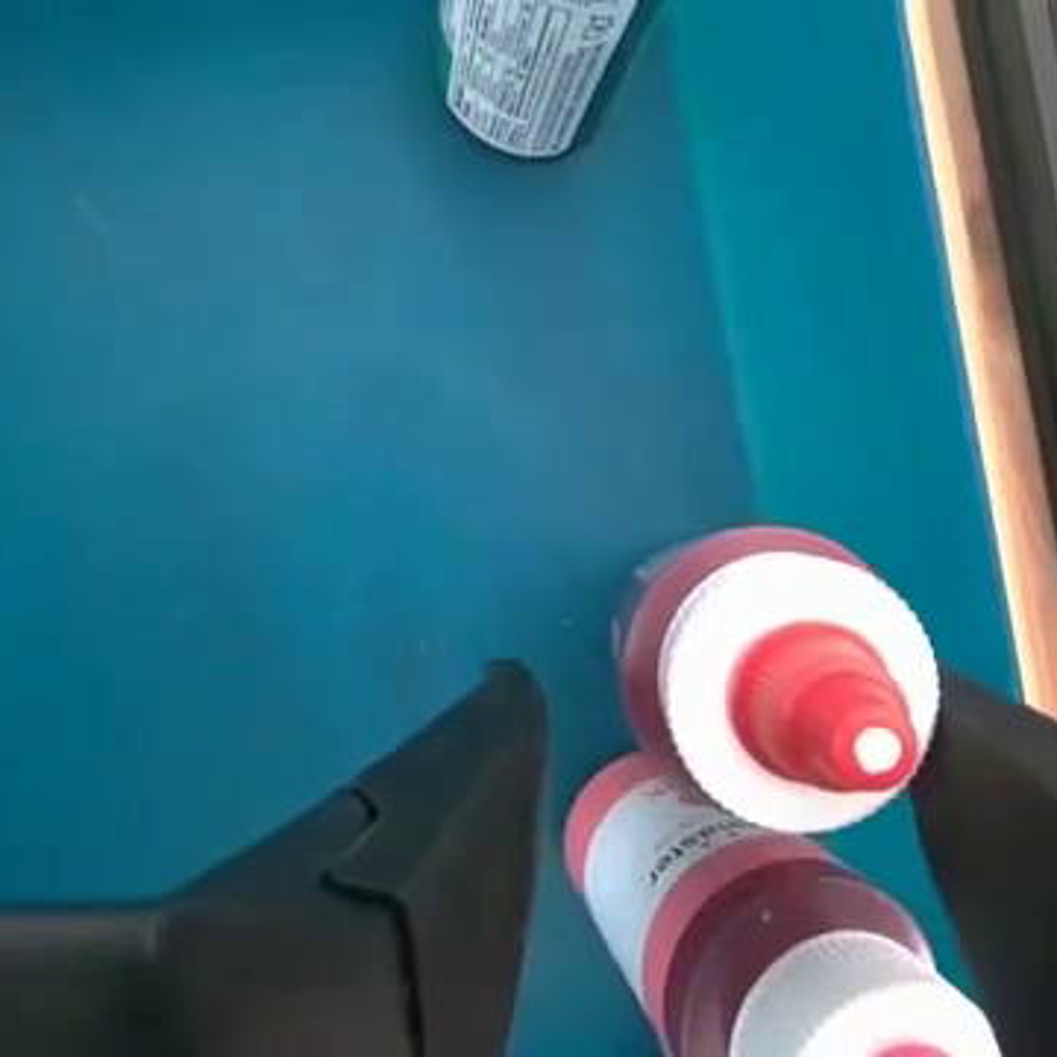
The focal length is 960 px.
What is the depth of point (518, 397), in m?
0.19
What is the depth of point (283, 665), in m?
0.18
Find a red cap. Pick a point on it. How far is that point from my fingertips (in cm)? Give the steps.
Where the fingertips would meet: pixel (727, 697), depth ≈ 10.9 cm
Red cap: pixel (817, 703), depth ≈ 8.6 cm
Forward = object depth − fingertip depth = 8.6 − 10.9 = -2.3 cm
Right of the fingertips ≈ 0.6 cm
Down from the fingertips ≈ -0.3 cm
Total distance = √(forward² + right² + down²) = √((-2.3)² + 0.6² + (-0.3)²) = 2.4 cm
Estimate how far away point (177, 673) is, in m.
0.18
